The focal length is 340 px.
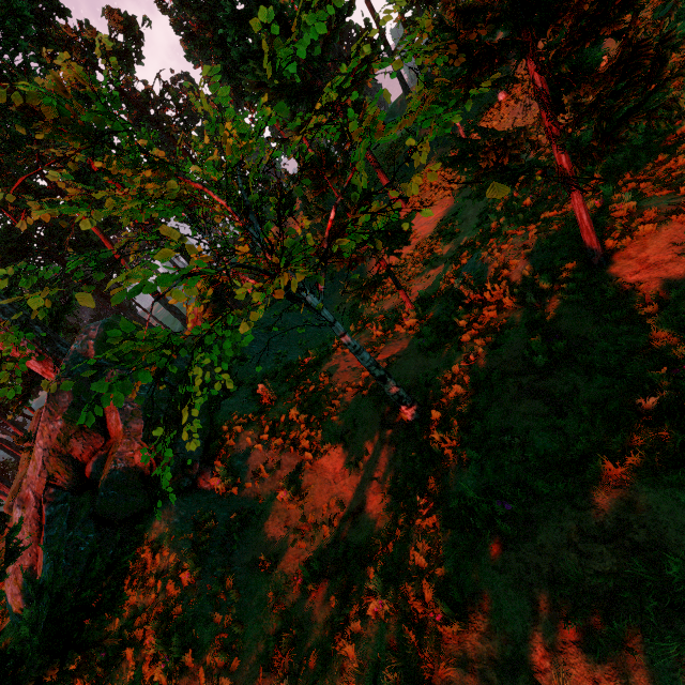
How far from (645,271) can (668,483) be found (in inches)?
154

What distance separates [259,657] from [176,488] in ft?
15.1

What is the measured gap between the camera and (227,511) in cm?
835

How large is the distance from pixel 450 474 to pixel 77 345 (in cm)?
1190

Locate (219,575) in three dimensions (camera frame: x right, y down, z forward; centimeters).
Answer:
(-248, 471, 693)

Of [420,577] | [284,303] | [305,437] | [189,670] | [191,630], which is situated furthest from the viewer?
[284,303]

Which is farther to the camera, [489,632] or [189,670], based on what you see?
[189,670]

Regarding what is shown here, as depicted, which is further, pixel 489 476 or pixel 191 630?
pixel 191 630

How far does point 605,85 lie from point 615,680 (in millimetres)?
6340

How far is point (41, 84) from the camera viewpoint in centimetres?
459

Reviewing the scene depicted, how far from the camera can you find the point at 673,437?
3877 mm

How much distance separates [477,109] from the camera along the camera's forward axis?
76.8 feet

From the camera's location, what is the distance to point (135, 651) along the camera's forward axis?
629 cm

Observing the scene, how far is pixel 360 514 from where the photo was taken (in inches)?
259

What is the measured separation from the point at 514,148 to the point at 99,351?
12.3 m

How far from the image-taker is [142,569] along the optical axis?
7480 mm

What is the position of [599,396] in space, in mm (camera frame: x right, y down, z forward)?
(3590, 754, 4777)

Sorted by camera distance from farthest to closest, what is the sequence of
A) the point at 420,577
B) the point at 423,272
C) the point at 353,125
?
1. the point at 423,272
2. the point at 353,125
3. the point at 420,577

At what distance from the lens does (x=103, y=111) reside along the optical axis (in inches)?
161

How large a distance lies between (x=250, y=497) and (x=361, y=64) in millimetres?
21305

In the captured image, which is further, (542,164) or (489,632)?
(542,164)

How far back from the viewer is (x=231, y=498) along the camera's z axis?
338 inches

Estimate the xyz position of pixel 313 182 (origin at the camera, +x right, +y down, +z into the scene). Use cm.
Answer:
(-87, -472, 1009)
